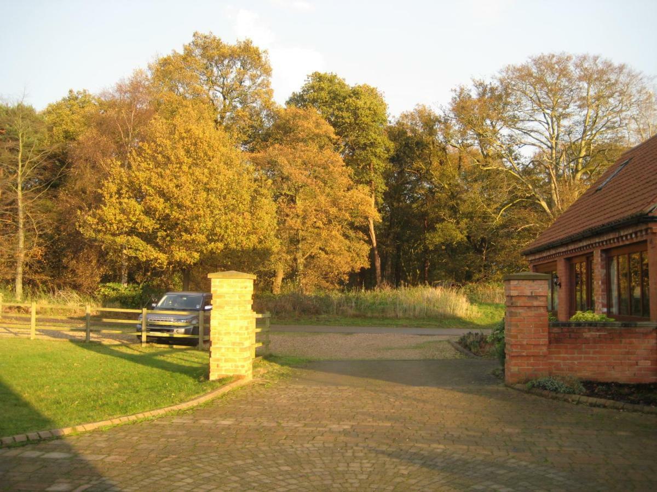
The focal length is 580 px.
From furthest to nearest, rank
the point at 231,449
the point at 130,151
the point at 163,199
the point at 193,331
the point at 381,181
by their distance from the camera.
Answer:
the point at 381,181 > the point at 130,151 > the point at 163,199 > the point at 193,331 > the point at 231,449

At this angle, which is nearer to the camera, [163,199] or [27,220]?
[163,199]

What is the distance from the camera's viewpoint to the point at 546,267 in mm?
21312

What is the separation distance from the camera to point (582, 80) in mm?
36531

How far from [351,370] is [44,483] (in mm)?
8254

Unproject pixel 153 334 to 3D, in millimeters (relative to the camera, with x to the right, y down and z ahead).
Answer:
(-4881, 2460, 16203)

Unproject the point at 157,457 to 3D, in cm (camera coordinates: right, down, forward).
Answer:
(-176, 219, 600)

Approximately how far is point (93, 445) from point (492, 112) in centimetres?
3708

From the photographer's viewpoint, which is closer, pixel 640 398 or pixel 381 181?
pixel 640 398

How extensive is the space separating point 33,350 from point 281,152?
2285 cm

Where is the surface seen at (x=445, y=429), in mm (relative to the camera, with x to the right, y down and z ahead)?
(1482, 2328, 7383)

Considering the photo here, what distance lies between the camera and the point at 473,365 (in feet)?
44.3

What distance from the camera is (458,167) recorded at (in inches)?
1873

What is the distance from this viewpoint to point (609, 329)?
10273 millimetres

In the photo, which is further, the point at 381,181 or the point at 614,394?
the point at 381,181

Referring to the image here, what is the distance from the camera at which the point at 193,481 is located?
208 inches

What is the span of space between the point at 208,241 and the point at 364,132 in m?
20.5

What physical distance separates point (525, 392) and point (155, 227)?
21472 millimetres

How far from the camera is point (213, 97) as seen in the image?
4097 cm

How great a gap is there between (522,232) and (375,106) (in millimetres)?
14298

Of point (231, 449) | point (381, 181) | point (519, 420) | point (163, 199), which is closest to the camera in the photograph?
point (231, 449)

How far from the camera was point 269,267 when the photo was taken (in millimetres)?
35719

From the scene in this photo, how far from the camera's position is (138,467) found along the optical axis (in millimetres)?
5676
